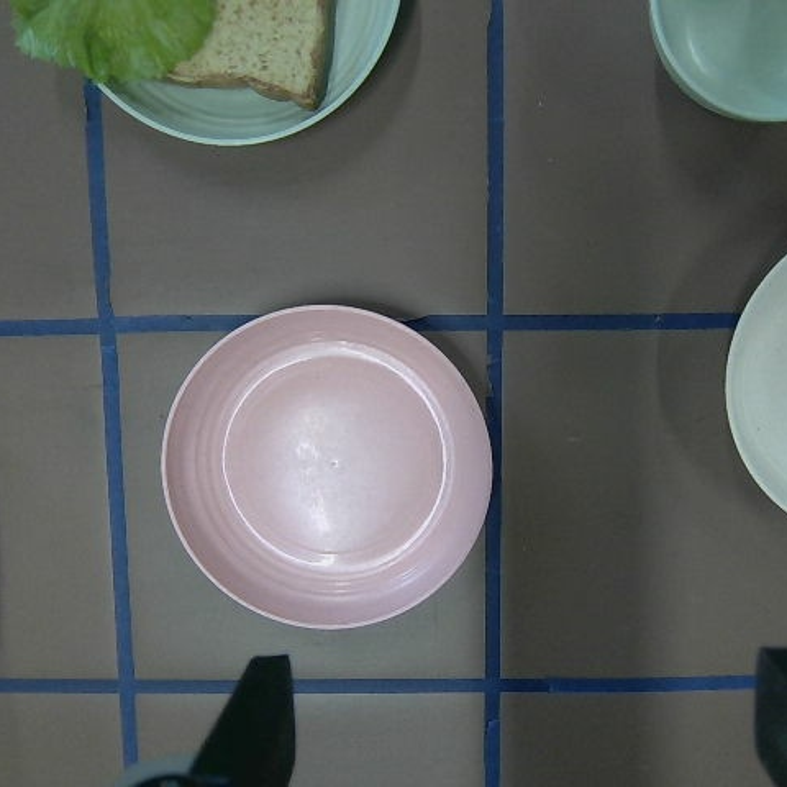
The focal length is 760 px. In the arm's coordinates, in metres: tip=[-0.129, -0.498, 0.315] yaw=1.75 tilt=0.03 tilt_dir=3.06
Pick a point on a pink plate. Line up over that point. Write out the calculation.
Pink plate: pixel (327, 454)
Spot straight below the gripper: (479, 446)
Offset right in the image ≈ -0.098 m
Offset up in the image ≈ -0.005 m
Image right, in the arm's axes = (cos(yaw), sin(yaw)) = (cos(1.75), sin(1.75)) = (-0.178, 0.984)
Image up, in the arm's axes = (-sin(yaw), cos(yaw)) = (-0.984, -0.178)
Move = offset right × image right + offset up × image up = -0.098 × (-0.178, 0.984) + (-0.005) × (-0.984, -0.178) = (0.022, -0.096) m
Goal = tip + move = (-0.129, -0.498) + (0.022, -0.096) = (-0.107, -0.594) m
Length of the move = √(0.022² + (-0.096)²) = 0.098 m
Lined up to begin with (within 0.02 m)? 0.098 ≥ 0.02, so no
